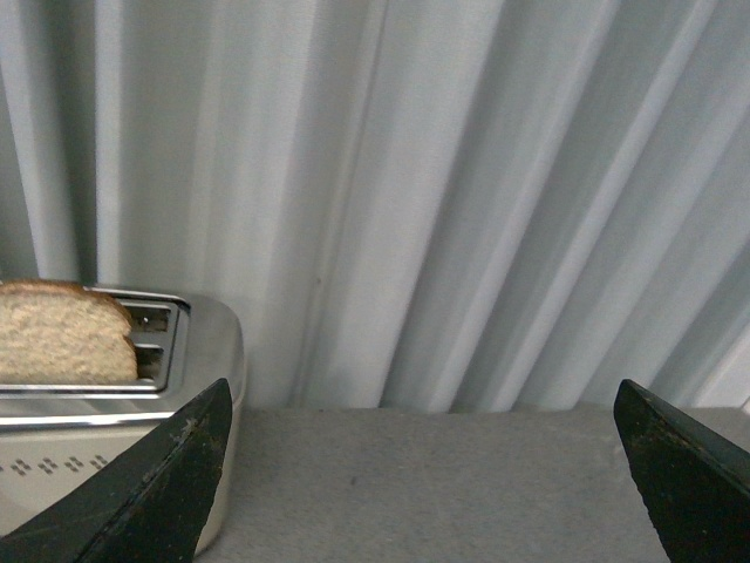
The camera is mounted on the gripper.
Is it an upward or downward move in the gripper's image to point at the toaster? down
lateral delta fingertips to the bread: 214 millimeters left
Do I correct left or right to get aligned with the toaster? left
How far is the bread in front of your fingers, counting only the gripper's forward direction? 172 millimeters
